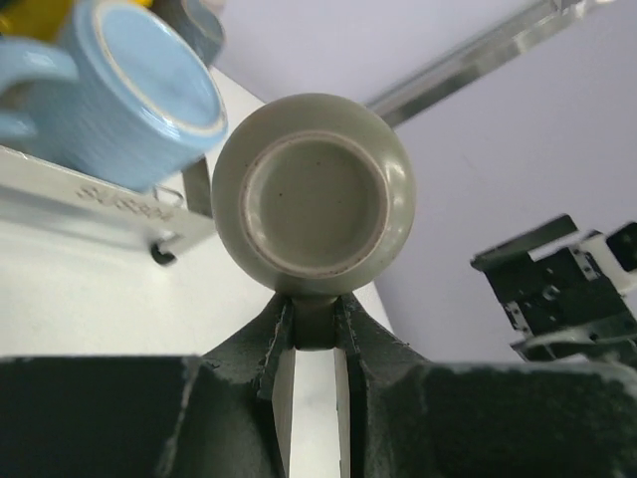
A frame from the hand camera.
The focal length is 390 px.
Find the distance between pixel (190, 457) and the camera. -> about 0.039 metres
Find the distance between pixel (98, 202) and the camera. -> about 0.245 metres
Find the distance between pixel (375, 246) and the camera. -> about 0.108 metres
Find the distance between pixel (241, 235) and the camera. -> about 0.109 metres
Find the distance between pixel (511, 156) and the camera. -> about 0.777 metres
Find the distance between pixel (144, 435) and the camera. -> about 0.030 metres
